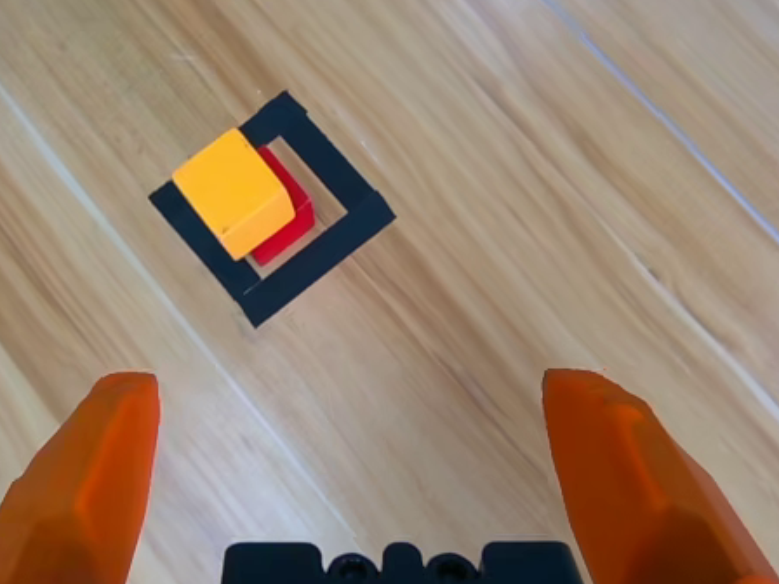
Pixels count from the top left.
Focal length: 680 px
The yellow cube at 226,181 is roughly 3.9 cm across.
